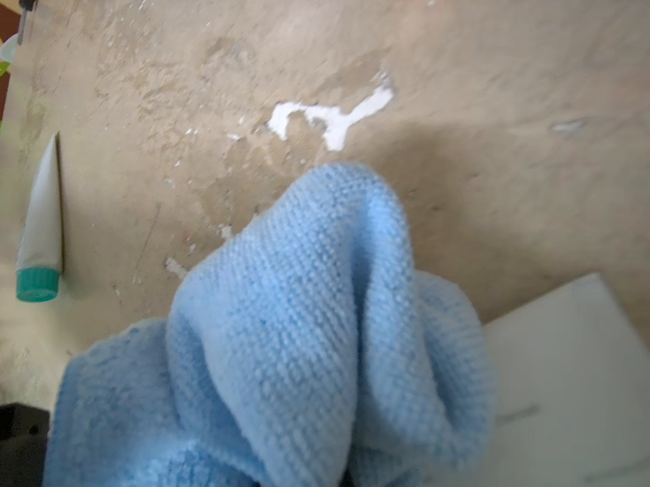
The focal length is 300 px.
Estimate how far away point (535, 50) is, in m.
0.094
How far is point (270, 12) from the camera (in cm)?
15.9
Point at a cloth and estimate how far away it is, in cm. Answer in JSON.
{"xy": [290, 320], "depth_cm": 6.9}
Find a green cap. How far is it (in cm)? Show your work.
Position in the image: (36, 284)
Endpoints: (38, 266), (38, 302)
Size in the image = 302 - 266 = 36 px
Actual size: about 2.9 cm
Depth = focal length * actual size / size in the image = 300 * 2.9 / 36 = 24.2 cm
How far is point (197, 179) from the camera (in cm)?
18.0
